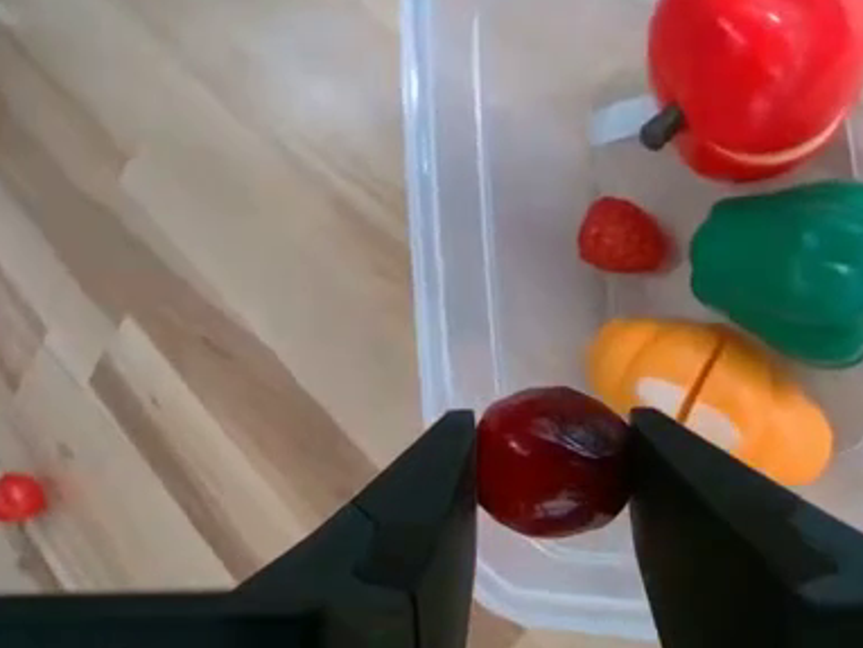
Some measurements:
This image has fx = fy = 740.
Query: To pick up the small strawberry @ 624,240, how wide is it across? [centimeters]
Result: I'd estimate 2.7 centimeters.
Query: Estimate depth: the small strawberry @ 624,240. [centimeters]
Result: Looks like 22.3 centimeters.
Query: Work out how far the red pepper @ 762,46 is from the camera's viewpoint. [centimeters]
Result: Its depth is about 17.5 centimeters.
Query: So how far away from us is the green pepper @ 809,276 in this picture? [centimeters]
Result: 17.8 centimeters or so.
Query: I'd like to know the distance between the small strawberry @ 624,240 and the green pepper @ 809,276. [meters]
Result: The distance is about 0.060 meters.
